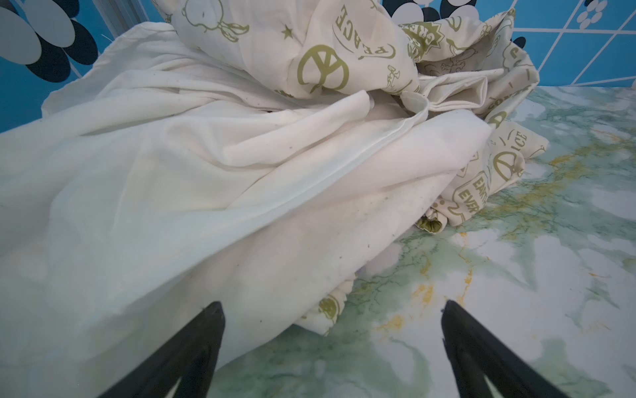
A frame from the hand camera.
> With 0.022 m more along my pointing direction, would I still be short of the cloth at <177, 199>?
yes
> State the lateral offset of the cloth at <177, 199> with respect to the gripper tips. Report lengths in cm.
left: 8.1
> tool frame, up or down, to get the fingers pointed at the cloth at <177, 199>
up
